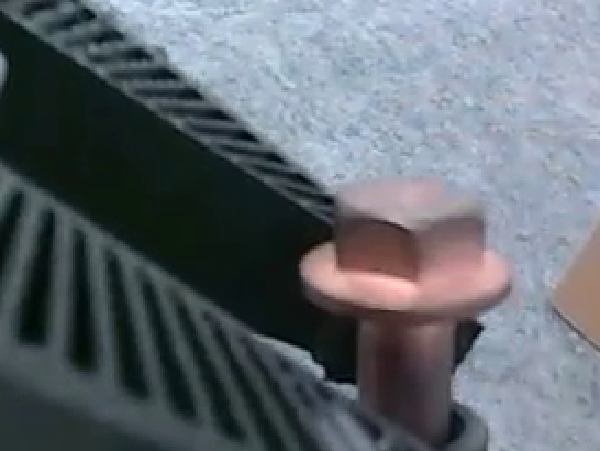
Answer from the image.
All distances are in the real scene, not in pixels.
<question>Determine the distance from point [47, 51] to point [273, 227]. Roughly is fine.</question>
<answer>1 inch</answer>
<question>Which of the two, point [405, 348] or point [506, 115], is further from the camera?</question>
<answer>point [506, 115]</answer>
<question>Is the distance from the camera to point [47, 51] smaller than the distance from the camera to point [135, 14]? (Y/N)</question>
<answer>Y</answer>
<question>Please tell me the depth of point [273, 227] as seen from the camera. Roughly is fine.</question>
<answer>4 inches</answer>
<question>What is the Euclidean distance between point [405, 348] and point [506, 115]? Roughly is fine.</question>
<answer>13 inches</answer>
<question>Roughly how far is point [427, 14] from point [297, 313] in the actual scene? Roughly is fine.</question>
<answer>14 inches</answer>
